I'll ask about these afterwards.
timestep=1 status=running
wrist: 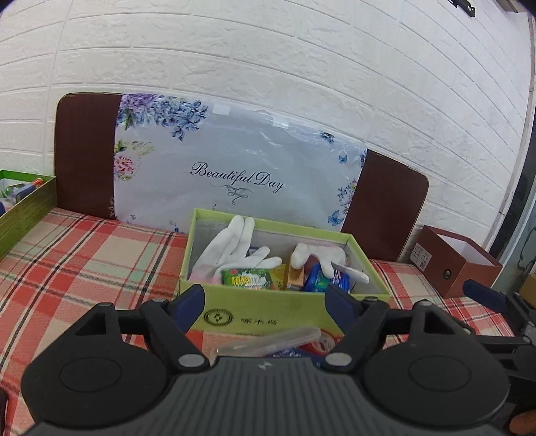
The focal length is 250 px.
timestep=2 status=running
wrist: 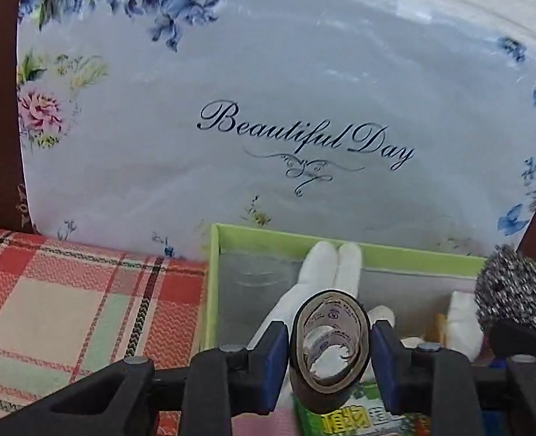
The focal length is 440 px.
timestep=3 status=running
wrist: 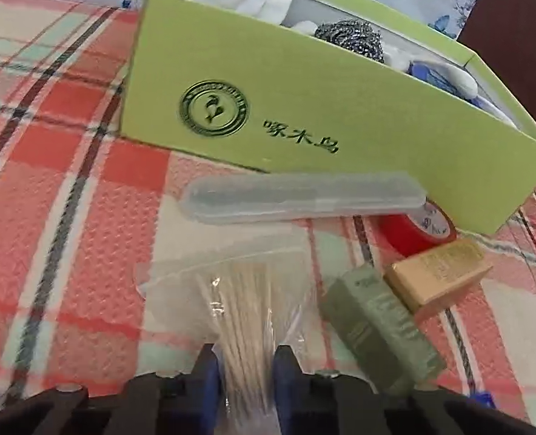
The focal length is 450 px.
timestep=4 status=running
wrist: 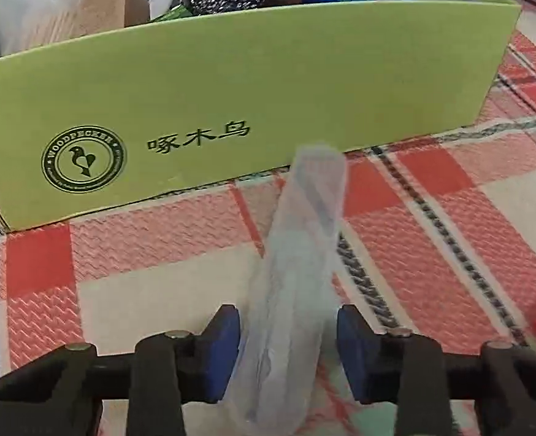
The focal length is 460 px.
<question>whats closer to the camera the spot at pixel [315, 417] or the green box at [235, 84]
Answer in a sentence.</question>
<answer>It's the spot at pixel [315, 417].</answer>
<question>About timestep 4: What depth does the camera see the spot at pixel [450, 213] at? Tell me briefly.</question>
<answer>8.3 inches or so.</answer>
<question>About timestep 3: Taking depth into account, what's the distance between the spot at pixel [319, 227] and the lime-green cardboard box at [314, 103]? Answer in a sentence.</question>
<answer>I'd say 2.6 inches.</answer>
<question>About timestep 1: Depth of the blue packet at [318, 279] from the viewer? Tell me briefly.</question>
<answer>About 12.5 inches from the camera.</answer>
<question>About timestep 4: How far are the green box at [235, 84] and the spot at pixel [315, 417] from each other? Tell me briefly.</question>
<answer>About 5.0 inches.</answer>
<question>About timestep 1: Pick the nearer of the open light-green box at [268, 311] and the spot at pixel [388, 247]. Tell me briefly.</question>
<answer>Going with the open light-green box at [268, 311].</answer>
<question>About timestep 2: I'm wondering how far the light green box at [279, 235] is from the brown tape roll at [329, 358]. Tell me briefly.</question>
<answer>Approximately 5.6 inches.</answer>
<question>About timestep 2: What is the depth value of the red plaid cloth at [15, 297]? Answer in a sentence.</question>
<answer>The depth is 11.7 inches.</answer>
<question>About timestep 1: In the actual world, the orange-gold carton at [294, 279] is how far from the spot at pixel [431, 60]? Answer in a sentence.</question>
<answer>They're about 22.5 inches apart.</answer>
